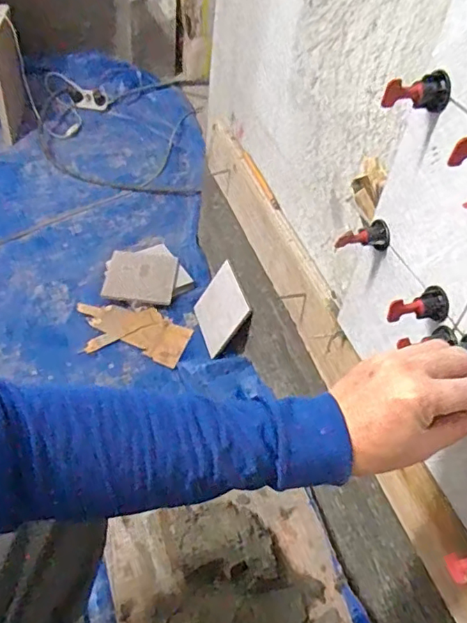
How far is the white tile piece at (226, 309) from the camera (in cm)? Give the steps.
Endpoints: (213, 276), (242, 352)
Real size: about 16.5 cm
Apparent size = sqrt((242 - 213)^2 + (352 - 276)^2) = 81 px
Focal length: about 540 px
Depth = focal length * real size / apparent size = 540 * 16.5 / 81 = 110.0 cm
